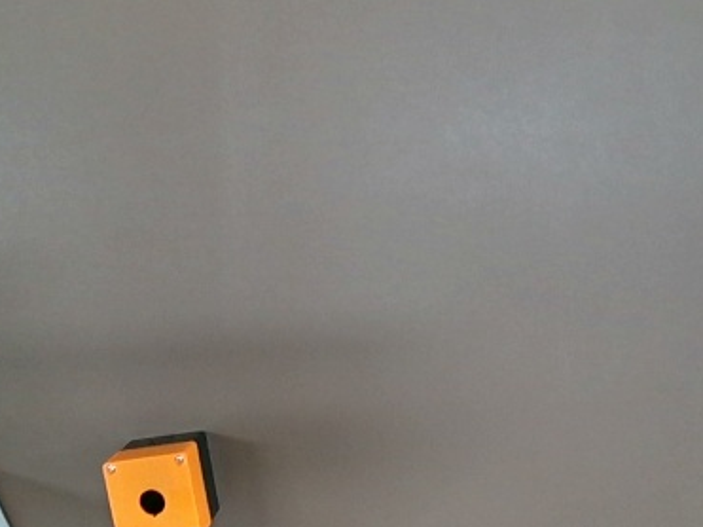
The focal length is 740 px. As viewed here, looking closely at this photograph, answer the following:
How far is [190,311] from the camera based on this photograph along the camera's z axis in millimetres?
654

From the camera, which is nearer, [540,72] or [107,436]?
[540,72]

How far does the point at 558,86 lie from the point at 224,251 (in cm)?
31.8

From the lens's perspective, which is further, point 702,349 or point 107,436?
point 107,436

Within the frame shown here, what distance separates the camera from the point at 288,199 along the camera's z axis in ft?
2.103

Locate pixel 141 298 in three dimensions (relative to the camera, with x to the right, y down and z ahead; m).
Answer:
(-0.186, 0.032, 0.657)

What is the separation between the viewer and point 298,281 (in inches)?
25.40

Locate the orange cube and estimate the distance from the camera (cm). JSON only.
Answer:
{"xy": [160, 493], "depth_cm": 61.2}

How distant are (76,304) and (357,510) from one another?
1.024 ft

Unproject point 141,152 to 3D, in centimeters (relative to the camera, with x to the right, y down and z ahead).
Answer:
(-18.1, -9.5, 64.7)

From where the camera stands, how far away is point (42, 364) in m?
0.667

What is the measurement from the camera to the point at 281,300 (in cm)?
64.8

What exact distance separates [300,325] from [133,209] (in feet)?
0.580

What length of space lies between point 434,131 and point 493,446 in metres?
0.281

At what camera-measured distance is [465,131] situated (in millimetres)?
626

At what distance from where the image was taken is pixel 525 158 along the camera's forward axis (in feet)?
2.045

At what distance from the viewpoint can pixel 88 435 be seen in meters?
0.669
